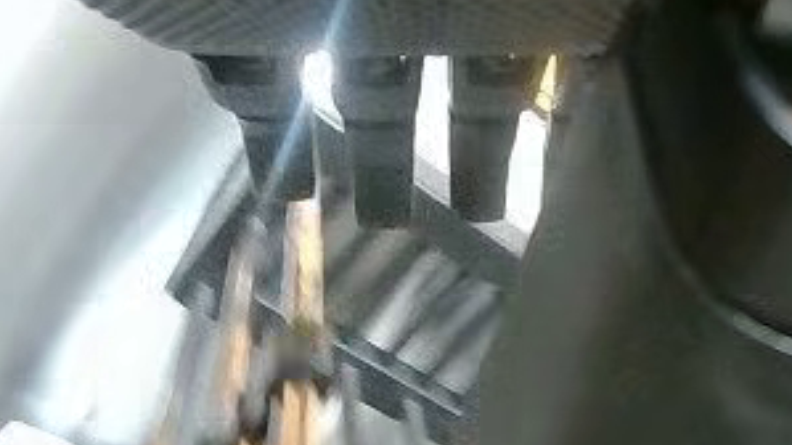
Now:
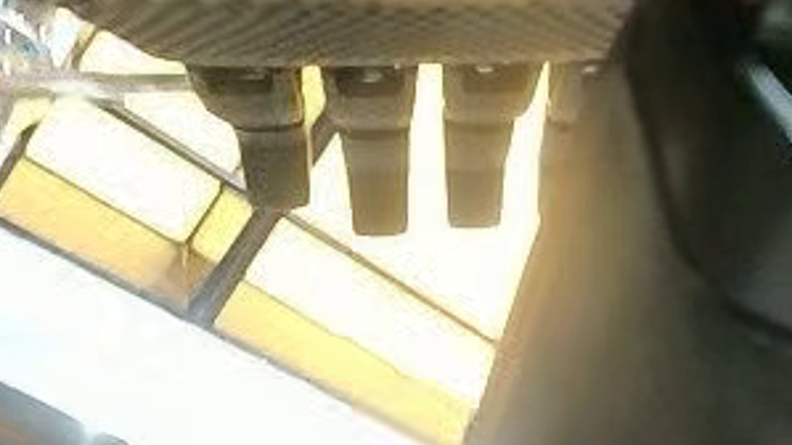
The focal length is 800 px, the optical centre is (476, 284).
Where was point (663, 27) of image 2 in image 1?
on the gripper
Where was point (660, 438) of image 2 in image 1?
on the gripper
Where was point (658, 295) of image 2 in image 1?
on the gripper
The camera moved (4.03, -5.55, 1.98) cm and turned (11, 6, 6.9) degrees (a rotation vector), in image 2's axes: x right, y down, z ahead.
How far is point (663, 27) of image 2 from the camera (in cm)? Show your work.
In image 1: it moves with the camera, so can't triangulate
Depth ≈ 5.6 cm
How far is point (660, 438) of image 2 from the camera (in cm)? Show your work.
In image 1: it moves with the camera, so can't triangulate
Depth ≈ 6.0 cm
